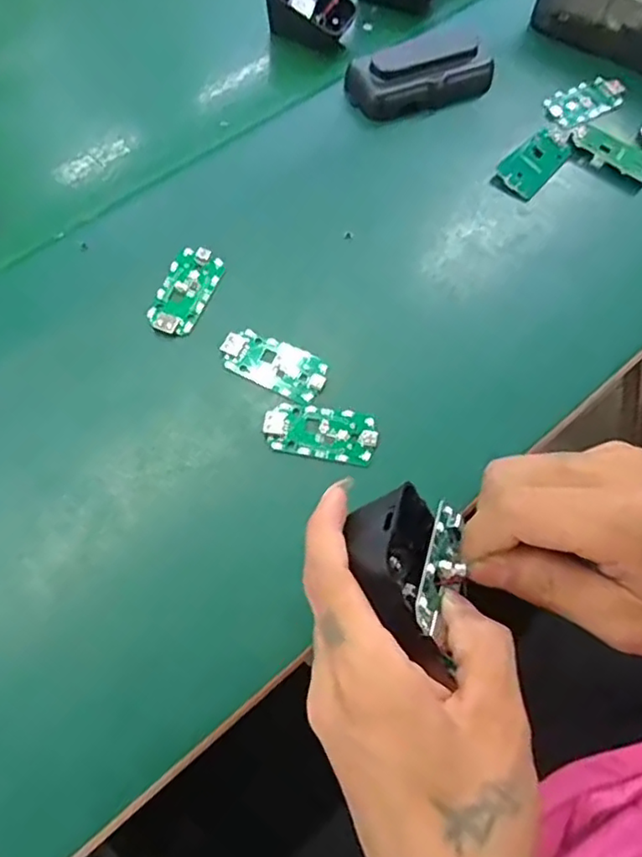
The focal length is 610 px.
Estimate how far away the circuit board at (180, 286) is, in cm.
38.7
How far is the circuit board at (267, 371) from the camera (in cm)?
36.9
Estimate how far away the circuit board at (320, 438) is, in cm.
35.5
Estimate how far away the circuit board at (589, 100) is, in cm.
46.7
